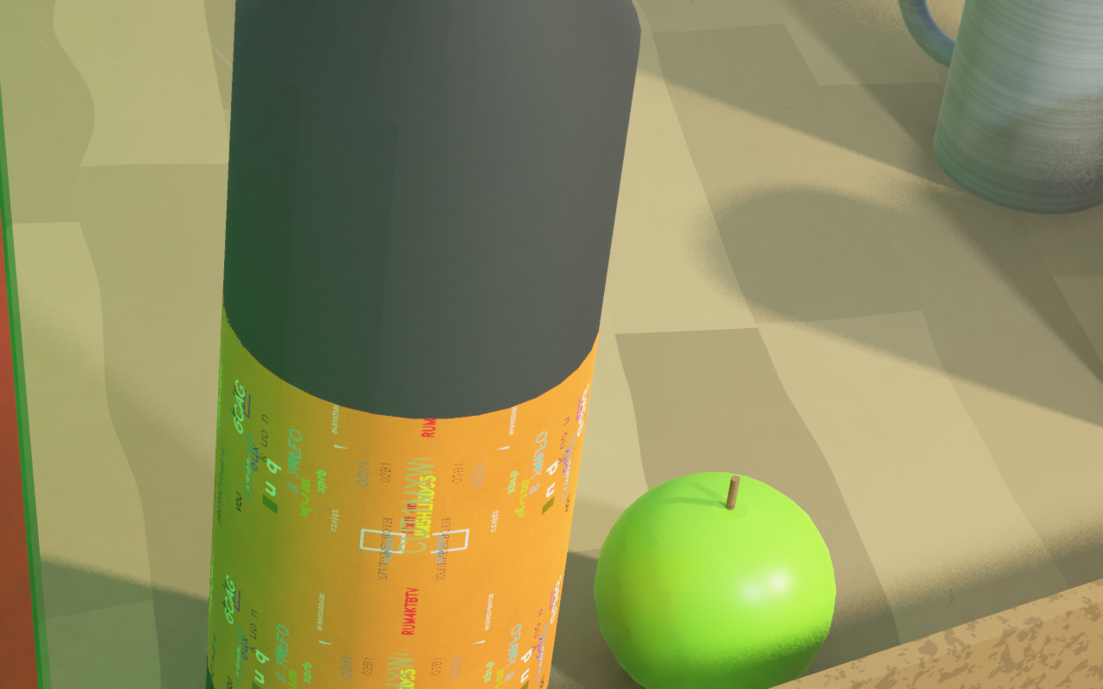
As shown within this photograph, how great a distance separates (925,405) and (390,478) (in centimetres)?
30.7

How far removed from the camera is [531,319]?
0.631 metres

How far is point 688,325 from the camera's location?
93.3cm

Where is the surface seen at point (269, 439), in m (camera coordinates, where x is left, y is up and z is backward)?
(0.064, -0.022, -0.656)

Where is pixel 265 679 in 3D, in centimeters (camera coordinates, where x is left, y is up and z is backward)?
(6.9, -8.1, -70.0)

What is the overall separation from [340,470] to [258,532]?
1.47 inches

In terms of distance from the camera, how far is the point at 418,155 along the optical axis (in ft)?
1.950

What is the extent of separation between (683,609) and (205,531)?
0.154m

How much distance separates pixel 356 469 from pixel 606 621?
15.0cm

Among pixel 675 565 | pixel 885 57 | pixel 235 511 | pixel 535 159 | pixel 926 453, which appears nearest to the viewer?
pixel 535 159

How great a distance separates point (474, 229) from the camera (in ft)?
1.993

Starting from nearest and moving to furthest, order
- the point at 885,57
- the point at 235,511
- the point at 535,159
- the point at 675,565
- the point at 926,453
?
the point at 535,159
the point at 235,511
the point at 675,565
the point at 926,453
the point at 885,57

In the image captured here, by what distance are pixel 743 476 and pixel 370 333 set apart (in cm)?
19.3

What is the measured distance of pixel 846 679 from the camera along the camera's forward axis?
0.637 m

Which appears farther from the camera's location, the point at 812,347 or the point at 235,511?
the point at 812,347

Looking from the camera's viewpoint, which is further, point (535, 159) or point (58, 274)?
point (58, 274)

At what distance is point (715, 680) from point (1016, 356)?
0.727 feet

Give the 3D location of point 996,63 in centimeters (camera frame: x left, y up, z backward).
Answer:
(-15.1, 9.6, -98.0)

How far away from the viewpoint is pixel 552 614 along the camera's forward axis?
2.340 ft

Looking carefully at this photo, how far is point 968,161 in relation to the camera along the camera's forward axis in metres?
1.006

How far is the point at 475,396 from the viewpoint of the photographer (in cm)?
63.7

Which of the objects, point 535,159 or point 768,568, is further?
point 768,568

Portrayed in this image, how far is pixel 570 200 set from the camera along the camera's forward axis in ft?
2.024
